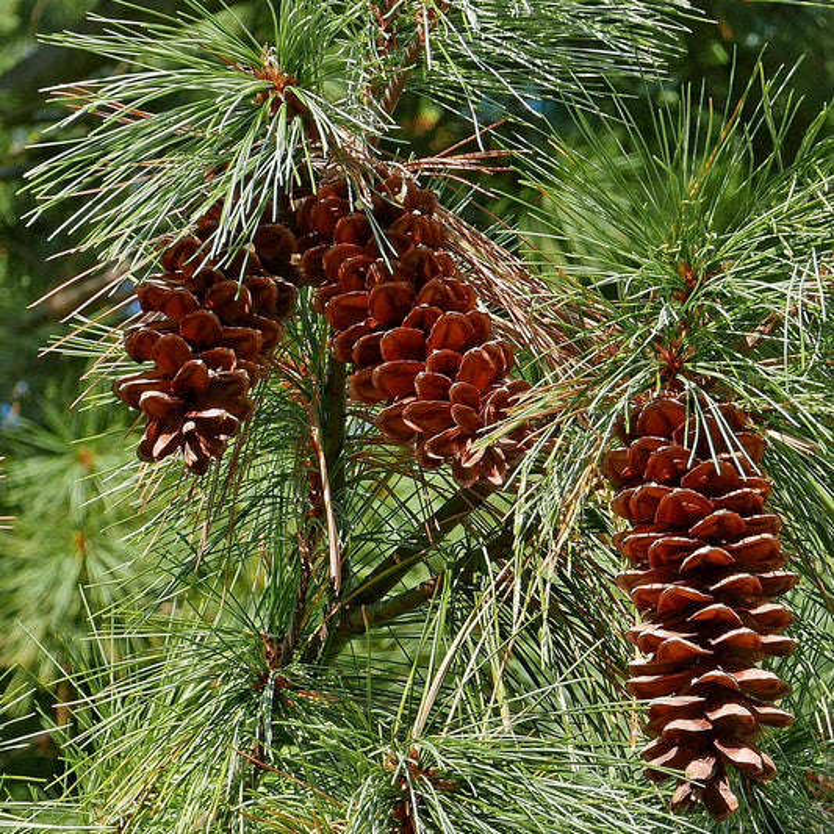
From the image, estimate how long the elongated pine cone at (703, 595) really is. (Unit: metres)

0.150 metres

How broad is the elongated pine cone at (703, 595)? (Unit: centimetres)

5.8 centimetres

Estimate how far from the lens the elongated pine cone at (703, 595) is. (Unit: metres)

0.703 metres

